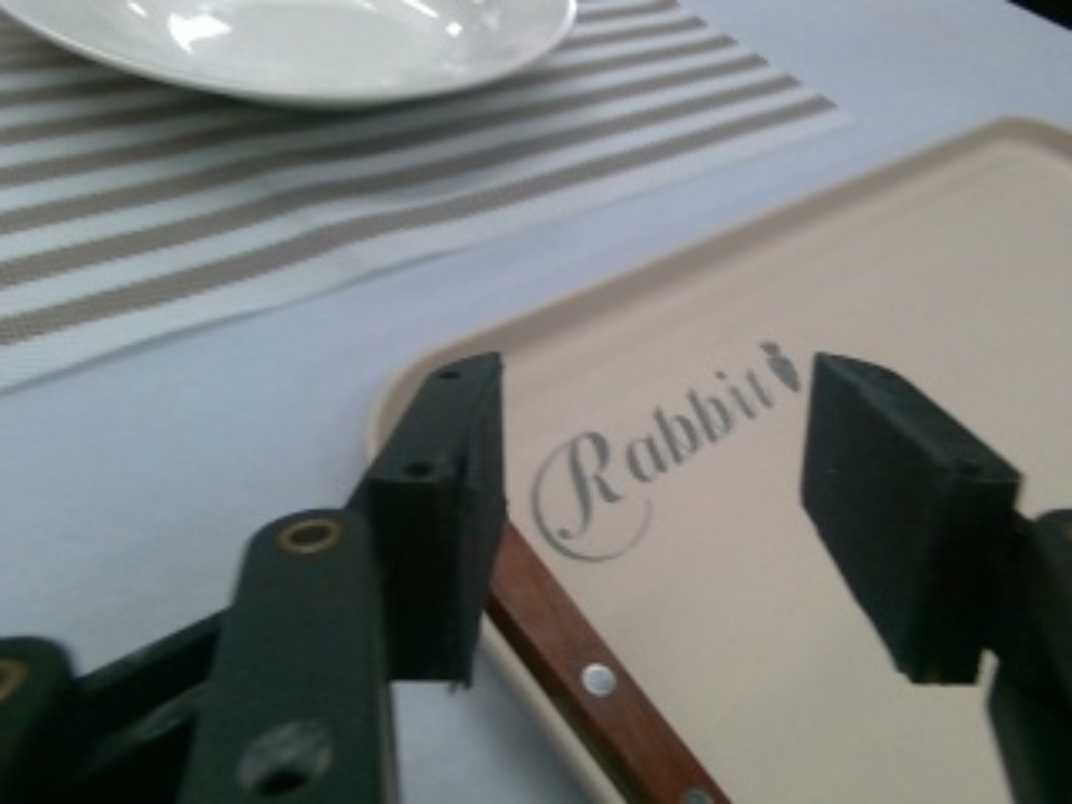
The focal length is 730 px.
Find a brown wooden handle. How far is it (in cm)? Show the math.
Position in the image: (644, 758)
Opposite edges: (556, 709), (617, 661)
Apparent size = √((617 − 556)² + (709 − 661)²) = 78 px
True size ≈ 1.4 cm
Depth = focal length × true size ÷ apparent size = 730 × 1.4 ÷ 78 = 13.1 cm
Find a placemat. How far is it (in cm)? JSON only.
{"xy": [112, 209], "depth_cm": 21.6}
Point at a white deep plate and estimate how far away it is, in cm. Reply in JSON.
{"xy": [279, 51], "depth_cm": 28.4}
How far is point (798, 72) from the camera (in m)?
0.380
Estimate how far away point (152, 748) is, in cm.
6.1
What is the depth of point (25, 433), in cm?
16.4
